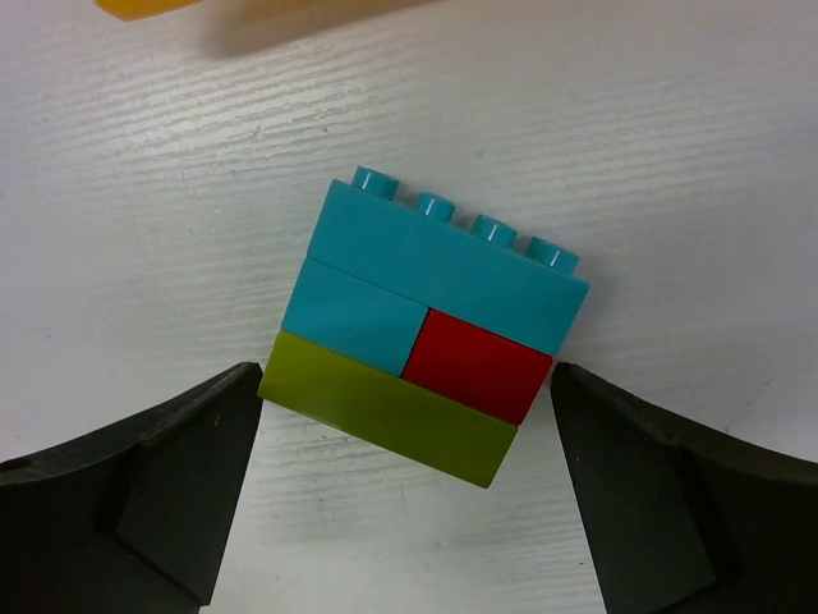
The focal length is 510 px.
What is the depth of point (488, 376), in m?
0.12
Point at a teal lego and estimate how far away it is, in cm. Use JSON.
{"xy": [339, 312], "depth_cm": 12.4}
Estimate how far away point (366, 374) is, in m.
0.13
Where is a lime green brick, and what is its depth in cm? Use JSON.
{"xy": [373, 406], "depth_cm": 12.8}
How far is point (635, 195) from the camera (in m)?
0.14
